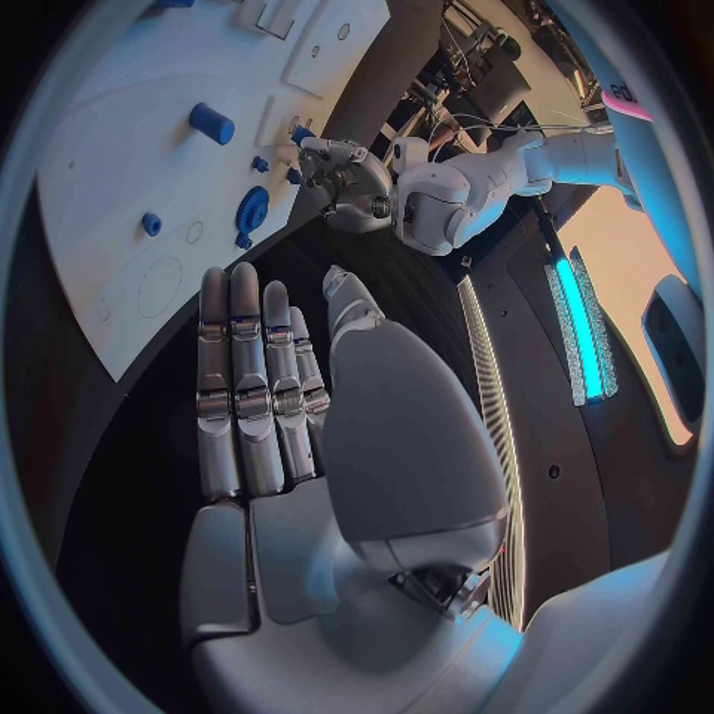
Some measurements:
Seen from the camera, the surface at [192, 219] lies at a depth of 15 centimetres.
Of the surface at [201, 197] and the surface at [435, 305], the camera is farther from the surface at [435, 305].
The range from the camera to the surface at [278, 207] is 32 centimetres.
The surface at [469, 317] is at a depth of 211 centimetres.
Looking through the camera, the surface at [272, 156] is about 21 centimetres away.
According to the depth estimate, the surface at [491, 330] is 172 centimetres from the camera.
